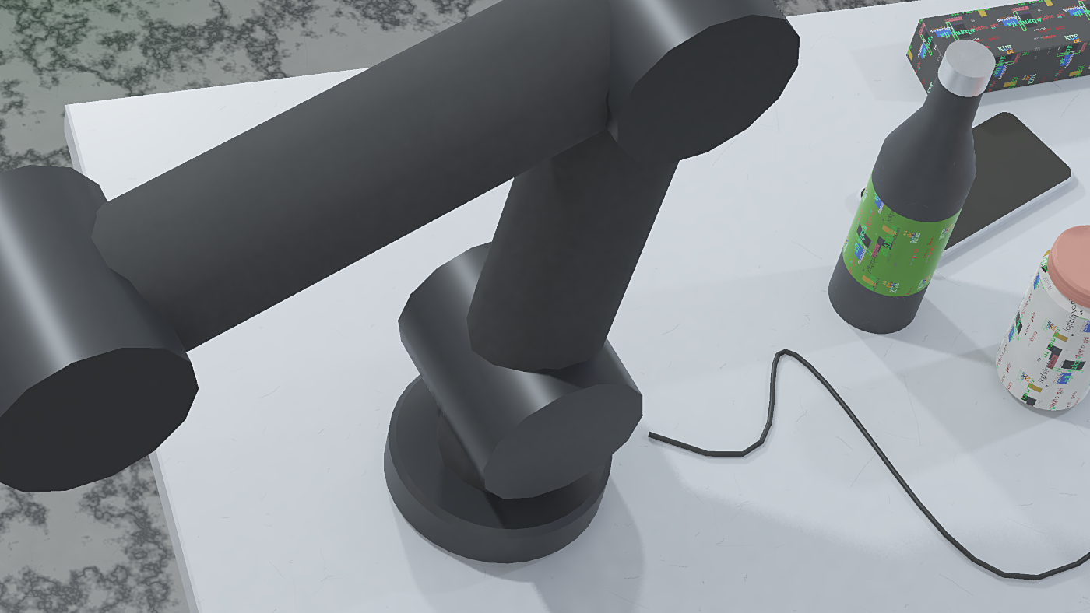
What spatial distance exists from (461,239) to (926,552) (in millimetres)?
358

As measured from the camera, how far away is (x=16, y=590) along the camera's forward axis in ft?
8.64

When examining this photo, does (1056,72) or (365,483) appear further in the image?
(1056,72)

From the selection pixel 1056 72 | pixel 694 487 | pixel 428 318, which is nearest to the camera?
pixel 428 318

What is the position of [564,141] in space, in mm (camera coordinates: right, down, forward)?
(10, -80, 1325)

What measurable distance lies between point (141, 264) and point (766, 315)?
24.43 inches

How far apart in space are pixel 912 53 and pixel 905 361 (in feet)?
0.87

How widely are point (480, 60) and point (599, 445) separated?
34.3 cm

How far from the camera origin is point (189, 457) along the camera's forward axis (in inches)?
64.29

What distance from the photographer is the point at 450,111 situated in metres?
1.29

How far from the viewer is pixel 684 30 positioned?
50.94 inches

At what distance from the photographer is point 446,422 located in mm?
1597

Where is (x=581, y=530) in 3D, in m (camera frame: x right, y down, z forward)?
(0.022, 0.133, 1.632)

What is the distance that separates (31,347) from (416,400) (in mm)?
466

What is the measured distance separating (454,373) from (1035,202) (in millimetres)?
507

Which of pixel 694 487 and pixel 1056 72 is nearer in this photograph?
pixel 694 487

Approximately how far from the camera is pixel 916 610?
1647 mm

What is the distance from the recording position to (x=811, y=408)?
1727 mm

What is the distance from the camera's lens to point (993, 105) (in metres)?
1.91

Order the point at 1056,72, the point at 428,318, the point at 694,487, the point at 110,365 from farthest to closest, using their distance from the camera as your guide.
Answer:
the point at 1056,72, the point at 694,487, the point at 428,318, the point at 110,365

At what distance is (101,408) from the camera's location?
4.038 feet

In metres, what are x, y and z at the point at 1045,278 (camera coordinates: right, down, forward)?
(0.307, -0.017, 1.685)

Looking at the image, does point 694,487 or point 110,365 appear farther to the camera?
point 694,487
